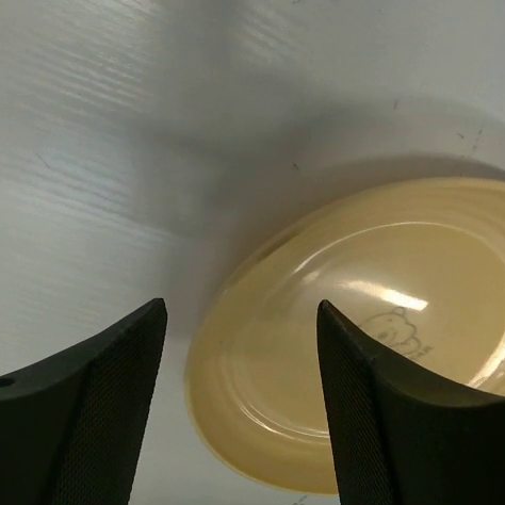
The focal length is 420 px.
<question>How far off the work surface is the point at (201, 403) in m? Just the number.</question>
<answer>0.020</answer>
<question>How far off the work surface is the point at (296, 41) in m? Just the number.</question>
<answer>0.000</answer>
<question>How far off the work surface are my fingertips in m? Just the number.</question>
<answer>0.036</answer>
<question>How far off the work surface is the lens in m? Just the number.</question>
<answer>0.155</answer>
